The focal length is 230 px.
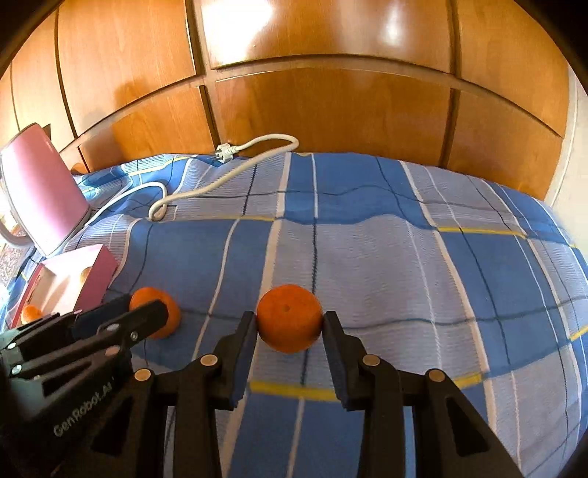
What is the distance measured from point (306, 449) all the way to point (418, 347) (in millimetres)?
96

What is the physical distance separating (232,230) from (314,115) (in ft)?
0.725

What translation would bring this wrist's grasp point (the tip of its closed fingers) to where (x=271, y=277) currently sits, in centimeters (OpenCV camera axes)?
(-1.5, -2.1, 5.0)

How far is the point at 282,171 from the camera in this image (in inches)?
11.21

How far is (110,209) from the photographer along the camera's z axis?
0.950 ft

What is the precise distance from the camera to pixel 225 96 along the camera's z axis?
10.81 inches

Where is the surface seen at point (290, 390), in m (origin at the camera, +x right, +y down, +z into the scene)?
(0.002, 0.081, 0.120)

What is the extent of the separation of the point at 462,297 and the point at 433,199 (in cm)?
14.3

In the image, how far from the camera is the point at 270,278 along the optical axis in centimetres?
17.8

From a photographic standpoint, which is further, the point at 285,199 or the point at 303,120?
the point at 303,120

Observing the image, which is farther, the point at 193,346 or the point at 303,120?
the point at 303,120

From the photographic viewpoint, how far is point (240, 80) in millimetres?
255

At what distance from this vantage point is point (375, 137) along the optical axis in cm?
29.8

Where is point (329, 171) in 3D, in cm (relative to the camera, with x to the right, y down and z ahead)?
(5.3, -11.0, 27.5)

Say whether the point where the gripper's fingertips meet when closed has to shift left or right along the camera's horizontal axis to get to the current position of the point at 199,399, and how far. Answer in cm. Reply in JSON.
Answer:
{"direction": "left", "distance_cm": 2.9}

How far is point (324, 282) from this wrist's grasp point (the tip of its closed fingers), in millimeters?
53

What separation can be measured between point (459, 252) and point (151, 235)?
317mm

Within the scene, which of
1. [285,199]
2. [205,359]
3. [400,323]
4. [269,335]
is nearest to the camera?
[205,359]

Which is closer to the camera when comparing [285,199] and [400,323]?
[400,323]

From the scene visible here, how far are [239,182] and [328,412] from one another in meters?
0.267

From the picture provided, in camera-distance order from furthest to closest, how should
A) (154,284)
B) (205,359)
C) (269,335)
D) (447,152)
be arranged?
(447,152) > (154,284) > (269,335) > (205,359)

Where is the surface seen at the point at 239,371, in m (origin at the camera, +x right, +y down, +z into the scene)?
(-0.019, 0.045, 0.079)

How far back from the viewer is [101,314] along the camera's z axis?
0.360ft

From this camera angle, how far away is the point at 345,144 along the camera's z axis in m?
0.315

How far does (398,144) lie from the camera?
29.8 centimetres

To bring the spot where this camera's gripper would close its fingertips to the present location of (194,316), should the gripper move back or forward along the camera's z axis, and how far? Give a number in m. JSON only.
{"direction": "forward", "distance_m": 0.034}

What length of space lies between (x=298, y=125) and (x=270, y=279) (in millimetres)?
252
